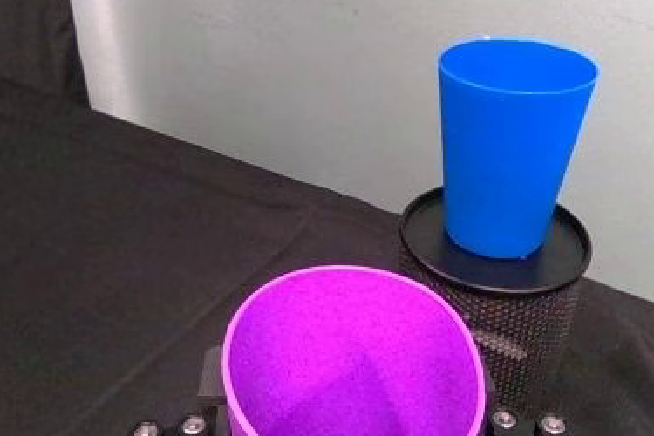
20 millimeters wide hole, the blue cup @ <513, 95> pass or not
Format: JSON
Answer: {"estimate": false}
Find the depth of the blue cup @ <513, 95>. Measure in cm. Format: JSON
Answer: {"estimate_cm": 25.3}
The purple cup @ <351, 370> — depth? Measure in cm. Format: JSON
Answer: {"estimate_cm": 16.7}
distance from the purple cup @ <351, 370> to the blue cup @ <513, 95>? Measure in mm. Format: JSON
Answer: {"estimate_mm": 131}
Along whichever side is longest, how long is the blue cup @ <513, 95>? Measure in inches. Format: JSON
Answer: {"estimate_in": 3.7}
